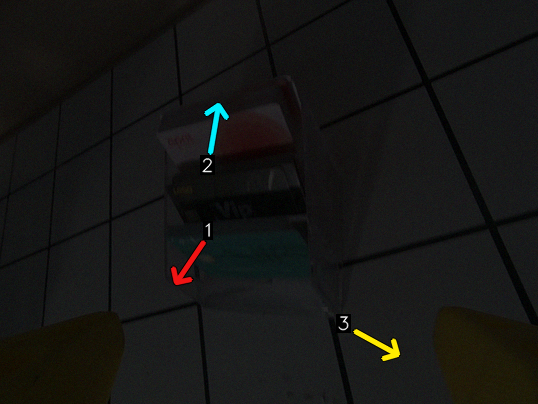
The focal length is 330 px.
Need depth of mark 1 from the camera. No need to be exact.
27 cm

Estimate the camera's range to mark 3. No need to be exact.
18 cm

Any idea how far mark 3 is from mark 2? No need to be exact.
17 cm

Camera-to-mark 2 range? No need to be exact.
19 cm

